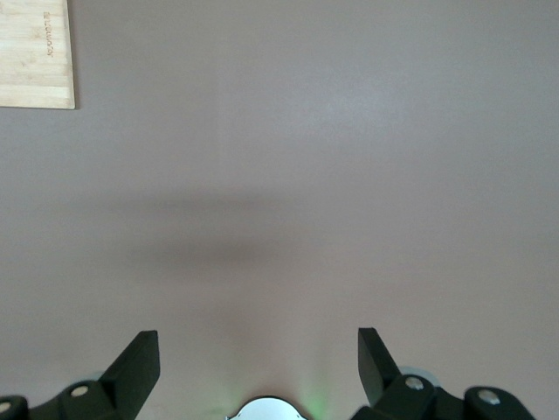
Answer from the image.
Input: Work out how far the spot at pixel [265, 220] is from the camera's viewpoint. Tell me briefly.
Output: Estimated at 635 mm.
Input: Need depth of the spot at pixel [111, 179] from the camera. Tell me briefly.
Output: The depth is 630 mm.
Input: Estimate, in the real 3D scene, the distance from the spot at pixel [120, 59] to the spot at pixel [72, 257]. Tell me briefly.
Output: About 388 mm.
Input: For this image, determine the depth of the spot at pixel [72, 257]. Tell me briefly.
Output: Estimated at 661 mm.
